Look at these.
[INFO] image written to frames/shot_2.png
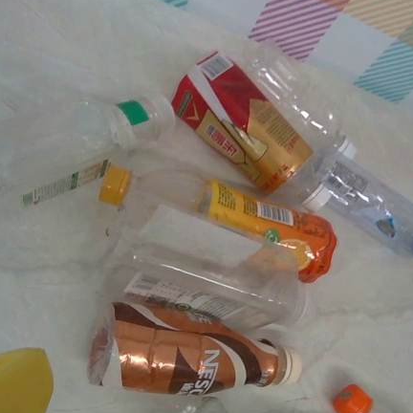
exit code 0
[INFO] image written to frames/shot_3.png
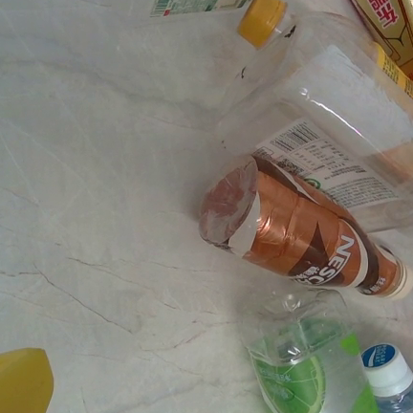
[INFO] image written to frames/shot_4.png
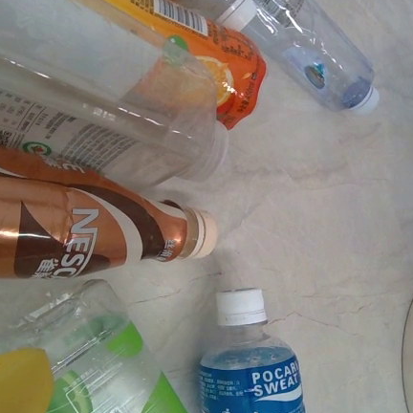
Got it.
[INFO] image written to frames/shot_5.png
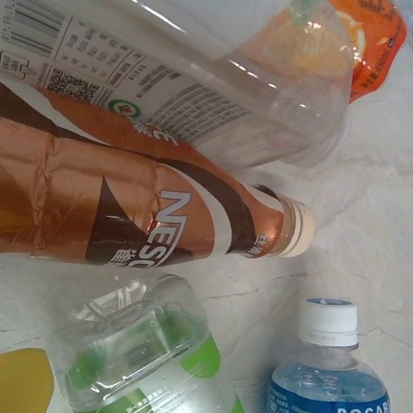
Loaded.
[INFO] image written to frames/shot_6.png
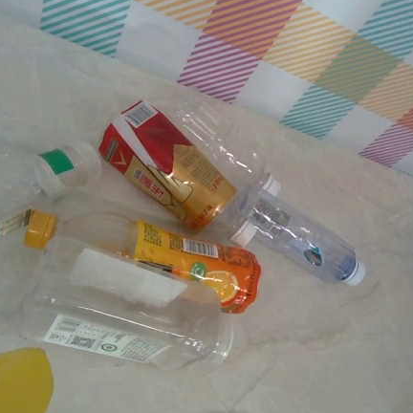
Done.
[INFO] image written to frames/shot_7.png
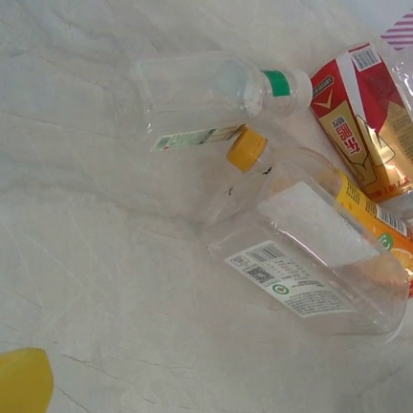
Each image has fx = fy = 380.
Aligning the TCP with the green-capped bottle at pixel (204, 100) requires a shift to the left.
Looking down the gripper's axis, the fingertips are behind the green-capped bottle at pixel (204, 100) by 7.8 inches.
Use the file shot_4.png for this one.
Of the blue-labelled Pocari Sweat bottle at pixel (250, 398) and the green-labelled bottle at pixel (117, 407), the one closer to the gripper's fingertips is the green-labelled bottle.
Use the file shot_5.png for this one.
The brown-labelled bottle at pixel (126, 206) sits 2.4 inches from the gripper's fingertips.
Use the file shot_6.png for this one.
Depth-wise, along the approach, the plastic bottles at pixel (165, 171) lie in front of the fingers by 11.2 inches.
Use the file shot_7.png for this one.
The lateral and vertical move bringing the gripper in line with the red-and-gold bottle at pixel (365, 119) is 4.5 inches to the right and 0.5 inches up.
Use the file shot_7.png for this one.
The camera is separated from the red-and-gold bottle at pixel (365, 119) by 13.0 inches.
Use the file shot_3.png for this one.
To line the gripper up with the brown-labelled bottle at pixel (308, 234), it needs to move 1.5 inches to the right.
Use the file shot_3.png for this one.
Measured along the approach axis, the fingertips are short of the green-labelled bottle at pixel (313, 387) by 2.8 inches.
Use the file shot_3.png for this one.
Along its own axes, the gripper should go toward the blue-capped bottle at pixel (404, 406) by 4.2 inches to the right and 5.4 inches down.
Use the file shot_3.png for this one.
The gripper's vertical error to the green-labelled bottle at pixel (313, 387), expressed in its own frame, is 3.6 inches down.
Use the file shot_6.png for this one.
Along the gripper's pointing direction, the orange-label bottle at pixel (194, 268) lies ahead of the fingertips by 8.3 inches.
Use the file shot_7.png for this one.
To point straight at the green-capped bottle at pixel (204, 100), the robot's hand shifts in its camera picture up.
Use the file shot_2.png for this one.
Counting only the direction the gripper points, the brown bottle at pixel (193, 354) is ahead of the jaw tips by 4.7 inches.
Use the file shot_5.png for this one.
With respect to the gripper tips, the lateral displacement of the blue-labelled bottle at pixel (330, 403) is 1.7 inches to the right.
